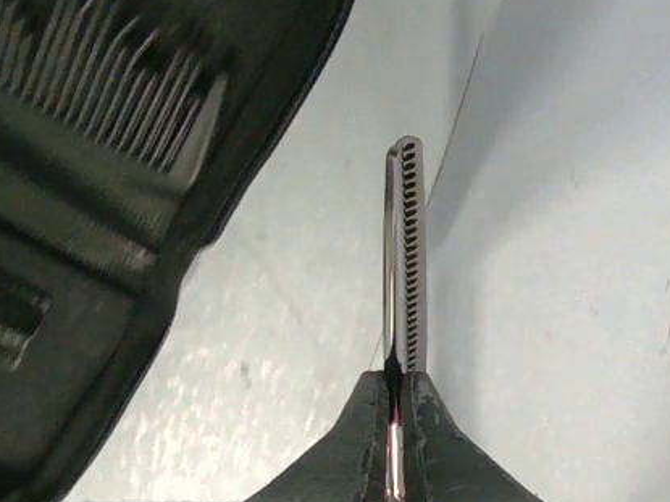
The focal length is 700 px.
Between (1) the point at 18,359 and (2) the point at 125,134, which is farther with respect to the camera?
(1) the point at 18,359

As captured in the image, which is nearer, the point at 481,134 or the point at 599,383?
the point at 481,134

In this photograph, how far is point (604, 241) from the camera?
5.99 inches

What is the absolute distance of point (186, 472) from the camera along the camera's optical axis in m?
0.203

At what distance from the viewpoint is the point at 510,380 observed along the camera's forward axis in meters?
0.174

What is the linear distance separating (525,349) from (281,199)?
7.0cm

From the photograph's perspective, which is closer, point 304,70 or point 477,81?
point 304,70

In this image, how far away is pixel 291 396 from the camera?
0.604ft

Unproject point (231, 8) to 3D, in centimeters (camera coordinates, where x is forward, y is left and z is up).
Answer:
(11.7, 1.6, 3.9)

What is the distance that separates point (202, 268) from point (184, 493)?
0.080 m

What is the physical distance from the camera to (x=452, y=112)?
0.142 meters

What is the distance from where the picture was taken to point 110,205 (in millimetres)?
153

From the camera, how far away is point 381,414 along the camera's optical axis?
11.4 centimetres

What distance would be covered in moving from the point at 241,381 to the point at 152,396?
0.025 metres

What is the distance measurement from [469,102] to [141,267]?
0.265 ft

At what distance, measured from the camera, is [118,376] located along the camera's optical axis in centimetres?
17.5

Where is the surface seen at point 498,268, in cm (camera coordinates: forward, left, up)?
(15.9, -3.8, -0.4)
